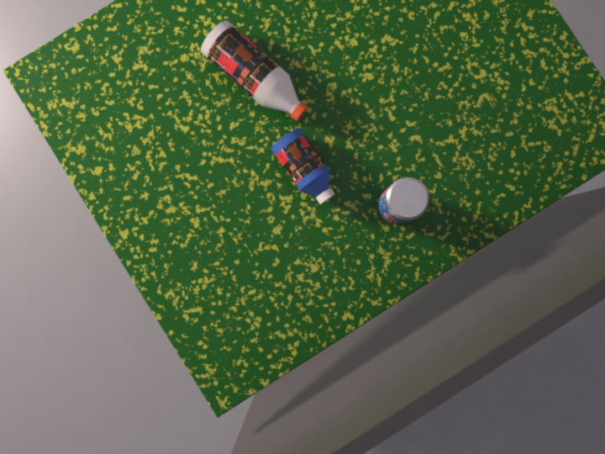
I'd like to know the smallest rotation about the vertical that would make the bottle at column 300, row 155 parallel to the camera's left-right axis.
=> Approx. 56°
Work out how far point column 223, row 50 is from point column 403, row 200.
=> Approx. 38.4 cm
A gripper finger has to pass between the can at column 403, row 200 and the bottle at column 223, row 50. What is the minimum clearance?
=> Approx. 18.9 cm
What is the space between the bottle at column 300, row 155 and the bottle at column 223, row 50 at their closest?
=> Approx. 1.4 cm
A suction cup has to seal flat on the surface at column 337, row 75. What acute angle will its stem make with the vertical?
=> Approx. 0°
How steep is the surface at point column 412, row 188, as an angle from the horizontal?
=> Approx. 0°
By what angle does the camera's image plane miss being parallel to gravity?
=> Approx. 87°
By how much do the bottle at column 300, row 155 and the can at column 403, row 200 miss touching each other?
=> Approx. 7.7 cm
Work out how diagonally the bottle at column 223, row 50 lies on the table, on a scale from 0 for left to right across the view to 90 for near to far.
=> Approx. 42°
